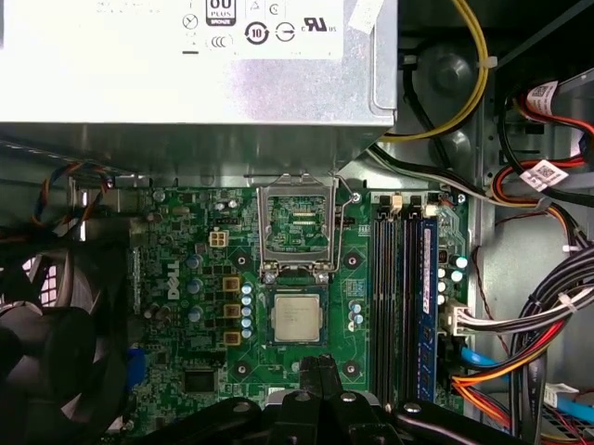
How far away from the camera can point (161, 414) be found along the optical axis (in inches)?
9.99

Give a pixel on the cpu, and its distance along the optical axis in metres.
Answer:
(297, 317), 0.249 metres

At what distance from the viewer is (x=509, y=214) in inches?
10.56

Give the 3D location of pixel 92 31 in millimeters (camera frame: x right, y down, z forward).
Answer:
(-59, -57, 105)

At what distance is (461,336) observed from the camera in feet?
0.807

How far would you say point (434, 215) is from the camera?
0.232 metres

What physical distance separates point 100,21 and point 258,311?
0.628 ft

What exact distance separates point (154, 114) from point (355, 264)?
178mm

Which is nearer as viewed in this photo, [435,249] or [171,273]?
[435,249]

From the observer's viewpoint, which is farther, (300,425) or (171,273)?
(171,273)

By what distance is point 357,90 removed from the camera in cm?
10.8

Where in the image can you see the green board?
(186, 269)

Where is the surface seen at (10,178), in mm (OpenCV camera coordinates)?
(-127, -22, 161)

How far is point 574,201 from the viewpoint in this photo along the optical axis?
7.32 inches

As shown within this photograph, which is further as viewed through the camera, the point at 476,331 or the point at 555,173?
the point at 476,331

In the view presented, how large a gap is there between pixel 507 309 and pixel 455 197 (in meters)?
0.097

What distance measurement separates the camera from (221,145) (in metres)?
0.143

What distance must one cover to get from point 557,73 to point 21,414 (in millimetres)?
290

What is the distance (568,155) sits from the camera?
259 mm
